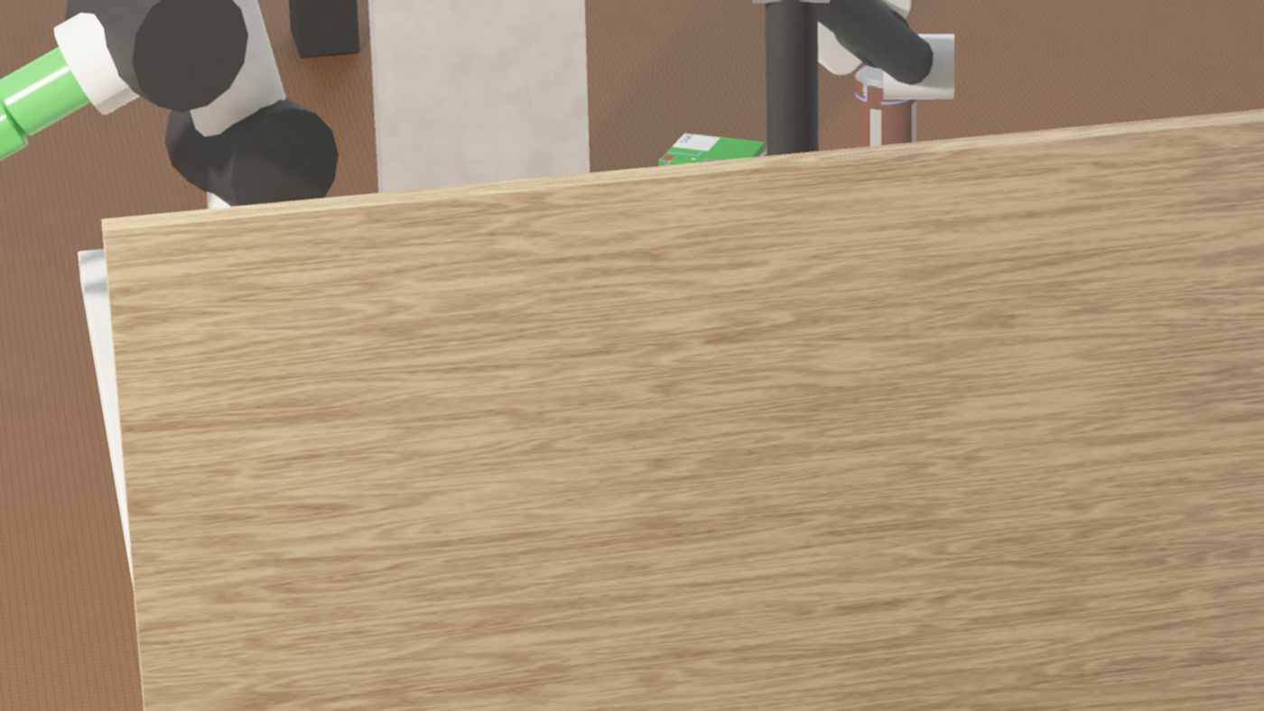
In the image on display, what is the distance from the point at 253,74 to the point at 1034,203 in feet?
2.861

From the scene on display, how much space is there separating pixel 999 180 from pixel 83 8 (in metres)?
0.862

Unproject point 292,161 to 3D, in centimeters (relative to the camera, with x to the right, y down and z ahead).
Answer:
(-28.6, -16.4, 335.3)

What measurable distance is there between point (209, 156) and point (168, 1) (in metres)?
0.256

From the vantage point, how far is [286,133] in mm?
3340

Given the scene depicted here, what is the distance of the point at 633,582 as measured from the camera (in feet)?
9.033

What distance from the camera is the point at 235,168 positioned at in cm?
332.2

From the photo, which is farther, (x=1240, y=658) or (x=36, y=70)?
(x=36, y=70)

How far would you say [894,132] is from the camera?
347.9 cm

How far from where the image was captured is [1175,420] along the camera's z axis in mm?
2783

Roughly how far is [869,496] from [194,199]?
3.372 metres

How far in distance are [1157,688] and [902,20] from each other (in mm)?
653

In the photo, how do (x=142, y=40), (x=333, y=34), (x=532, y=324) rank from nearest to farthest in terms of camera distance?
(x=532, y=324) → (x=142, y=40) → (x=333, y=34)

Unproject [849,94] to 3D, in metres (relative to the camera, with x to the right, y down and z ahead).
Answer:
(0.346, -0.417, 6.350)

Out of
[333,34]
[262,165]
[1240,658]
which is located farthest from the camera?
[333,34]

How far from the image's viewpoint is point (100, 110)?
3179 millimetres

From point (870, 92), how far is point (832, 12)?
0.487 m

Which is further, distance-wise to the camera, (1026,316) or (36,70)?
(36,70)

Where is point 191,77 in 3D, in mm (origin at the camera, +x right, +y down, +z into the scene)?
(-349, -221, 3157)

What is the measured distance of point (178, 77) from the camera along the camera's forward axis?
314.9 centimetres

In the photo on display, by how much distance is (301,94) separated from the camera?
6.405m

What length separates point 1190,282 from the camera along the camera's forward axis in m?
2.740

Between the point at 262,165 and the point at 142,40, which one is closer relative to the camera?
the point at 142,40
